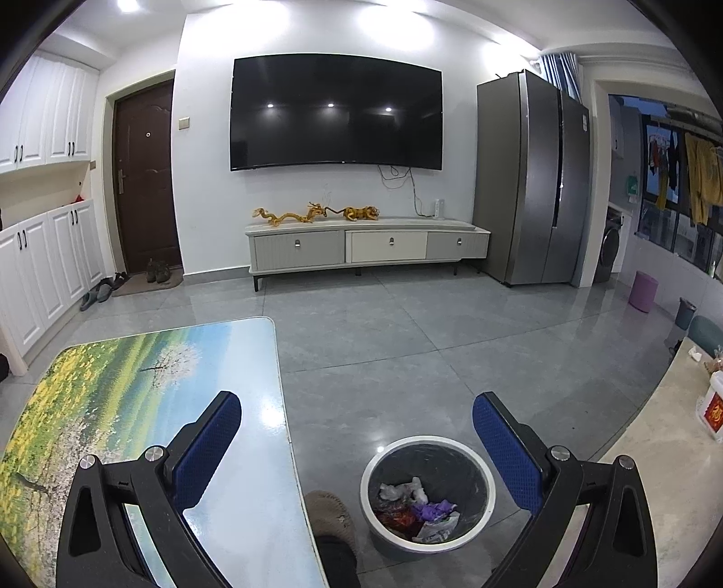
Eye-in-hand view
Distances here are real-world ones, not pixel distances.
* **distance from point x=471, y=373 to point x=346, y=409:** 2 feet
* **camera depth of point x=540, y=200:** 5 feet
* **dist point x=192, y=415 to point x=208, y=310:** 5 feet
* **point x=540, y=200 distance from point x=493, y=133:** 2 feet
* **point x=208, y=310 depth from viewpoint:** 5 feet
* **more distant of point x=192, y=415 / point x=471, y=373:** point x=471, y=373
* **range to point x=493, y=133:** 6 feet
